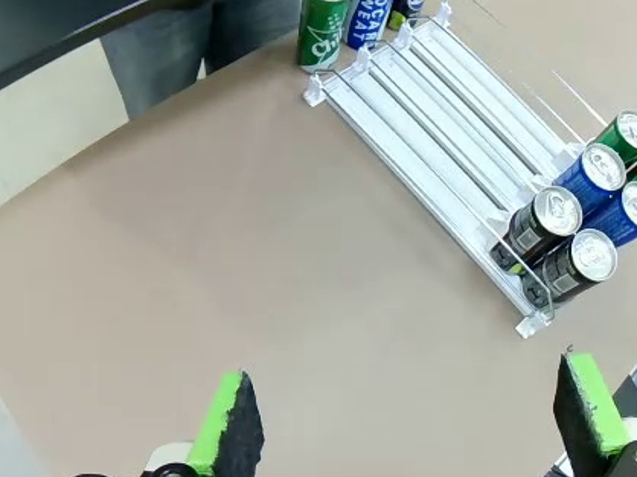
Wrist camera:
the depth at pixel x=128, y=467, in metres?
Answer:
0.483 m.
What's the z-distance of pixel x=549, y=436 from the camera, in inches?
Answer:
21.0 in.
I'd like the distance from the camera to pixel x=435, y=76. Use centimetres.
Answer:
67.2 cm.
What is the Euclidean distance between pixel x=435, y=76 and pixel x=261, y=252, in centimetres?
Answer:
31.8 cm.
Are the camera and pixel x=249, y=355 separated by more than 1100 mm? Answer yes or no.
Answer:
No.
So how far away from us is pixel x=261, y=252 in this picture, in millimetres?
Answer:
572 mm.
